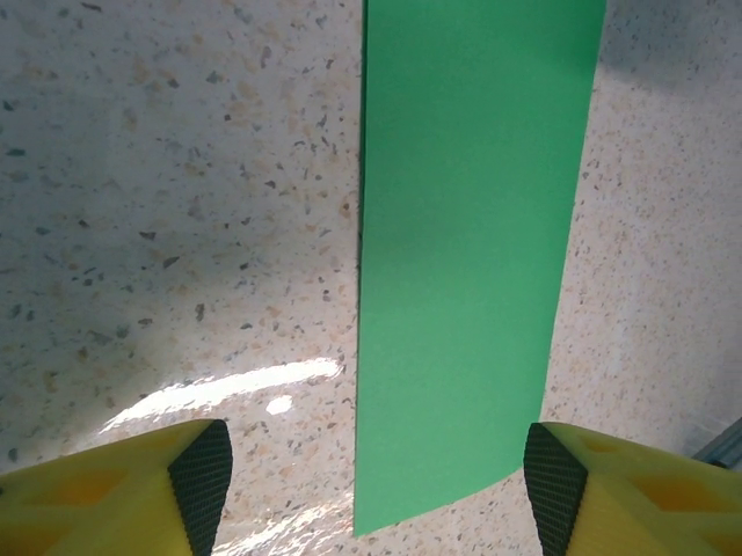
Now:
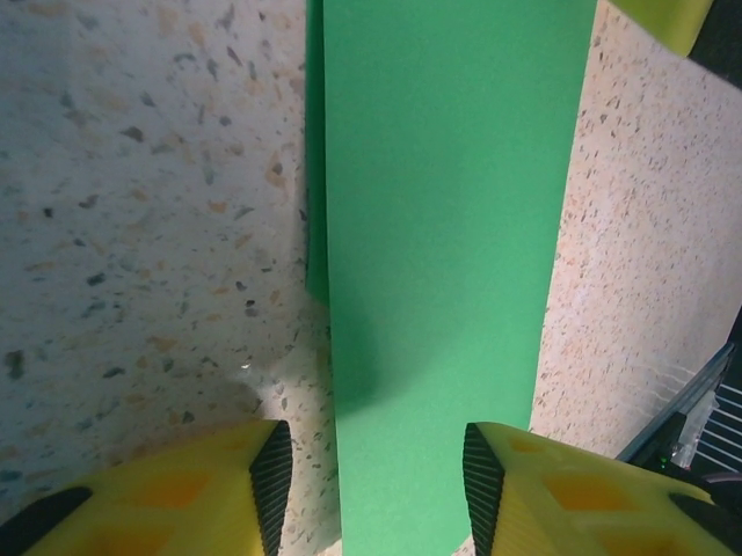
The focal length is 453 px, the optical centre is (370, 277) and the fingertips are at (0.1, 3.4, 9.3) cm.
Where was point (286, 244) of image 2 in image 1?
[350, 255]
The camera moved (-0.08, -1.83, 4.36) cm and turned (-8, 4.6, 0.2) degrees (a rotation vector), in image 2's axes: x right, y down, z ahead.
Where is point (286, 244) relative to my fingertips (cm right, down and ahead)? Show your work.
In image 1: (350, 255)
Lens distortion: small
With the camera's turn undone = (350, 255) rotated by (8, -4.6, -0.2) degrees = (312, 190)
Disparity in y = 190 - 244 = -54 px
Pixels from centre = 190 - 277 = -87 px
Depth = (focal length * move down - pixels from centre * move ahead) / disparity = (453 * (-1.83) - (-87) * 4.36) / (-54) = (-828.99 - (-379.32)) / (-54) = -449.67 / (-54) = 8.3 cm
Right of the camera = (x - centre x) * depth / focal length = (286 - 370) * 8.3 / 453 = -1.5 cm
Down from the camera = (y - centre y) * depth / focal length = (244 - 277) * 8.3 / 453 = -0.6 cm
Offset = (right, down, depth) - fingertips = (-1.5, -0.6, 8.3) - (0.1, 3.4, 9.3) = (-1.6, -4.0, -1.0) cm
Is that point where the fingertips would close? no
